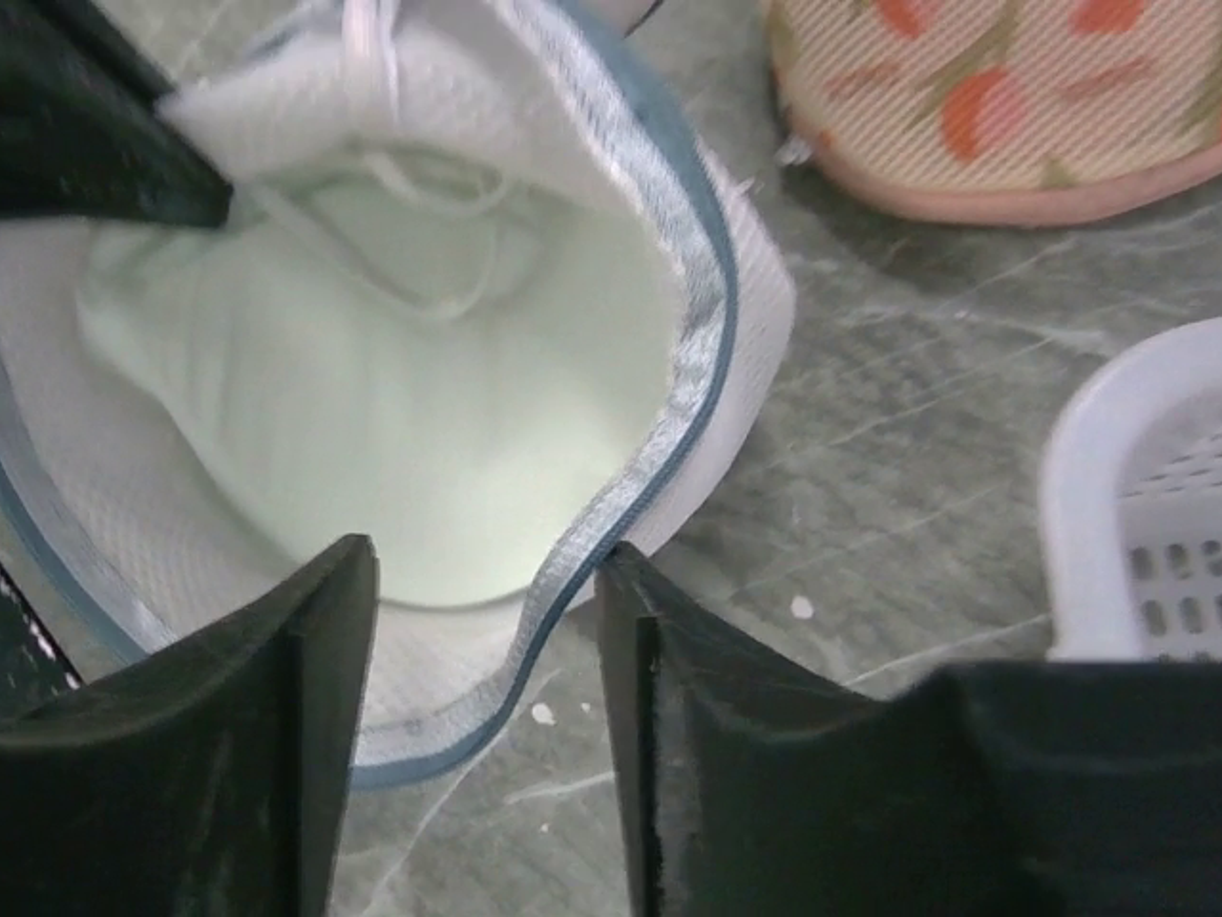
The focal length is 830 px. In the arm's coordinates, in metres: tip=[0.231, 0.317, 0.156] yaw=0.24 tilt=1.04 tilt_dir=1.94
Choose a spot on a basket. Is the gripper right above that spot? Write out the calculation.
Basket: at (1207, 501)
Spot straight below the gripper: (597, 570)
Gap right in the picture ≈ 0.180 m
Gap up in the picture ≈ 0.018 m
Picture right, in the arm's axes = (cos(yaw), sin(yaw)) = (cos(0.24), sin(0.24)) = (0.971, 0.238)
Picture up, in the arm's axes = (-sin(yaw), cos(yaw)) = (-0.238, 0.971)
Move = gap right × picture right + gap up × picture up = 0.180 × (0.971, 0.238) + 0.018 × (-0.238, 0.971) = (0.170, 0.060) m
New position = tip + move = (0.231, 0.317) + (0.170, 0.060) = (0.401, 0.377) m
Length of the move = √(0.170² + 0.060²) = 0.180 m
Lined up (within 0.02 m)? 0.180 ≥ 0.02, so no
